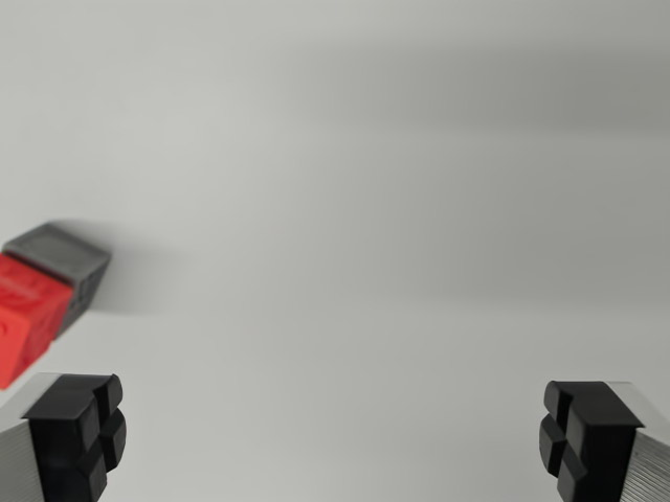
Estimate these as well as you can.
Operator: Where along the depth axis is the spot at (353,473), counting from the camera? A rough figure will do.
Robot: 47 cm.
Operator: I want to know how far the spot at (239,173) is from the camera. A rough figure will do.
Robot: 39 cm.
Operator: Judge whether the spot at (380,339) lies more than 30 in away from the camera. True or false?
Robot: False.
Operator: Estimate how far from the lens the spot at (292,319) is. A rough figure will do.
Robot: 43 cm.
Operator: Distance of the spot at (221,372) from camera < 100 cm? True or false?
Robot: True.
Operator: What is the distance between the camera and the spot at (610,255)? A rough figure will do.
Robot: 40 cm.
